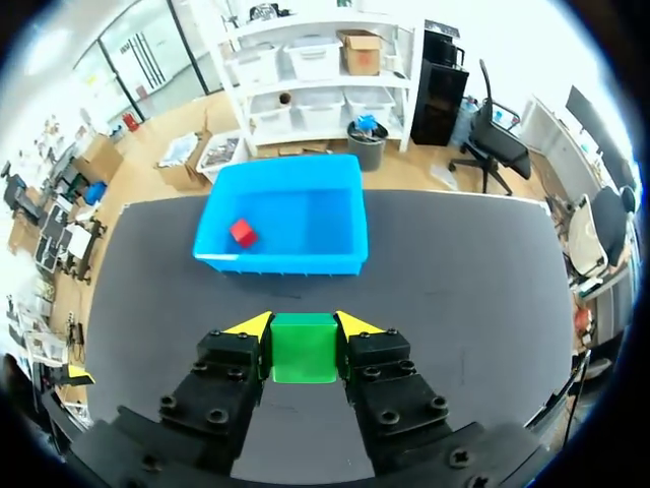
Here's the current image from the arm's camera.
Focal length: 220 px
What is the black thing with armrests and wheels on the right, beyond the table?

An office chair

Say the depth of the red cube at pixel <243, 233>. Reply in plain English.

Approximately 30.9 centimeters.

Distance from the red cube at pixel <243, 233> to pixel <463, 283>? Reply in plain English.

It comes to 34.0 centimeters.

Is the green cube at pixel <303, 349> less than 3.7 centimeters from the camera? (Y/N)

N

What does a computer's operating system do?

It manages the computer's hardware and lets other programs run on it.

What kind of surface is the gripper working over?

A dark grey tabletop

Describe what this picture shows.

A robot gripper holds a green cube above a dark grey table, with a blue plastic bin containing a red cube in front of it and a cluttered room with shelves, boxes and chairs beyond.

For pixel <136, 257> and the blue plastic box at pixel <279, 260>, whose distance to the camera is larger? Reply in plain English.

Pixel <136, 257> is the more distant one.

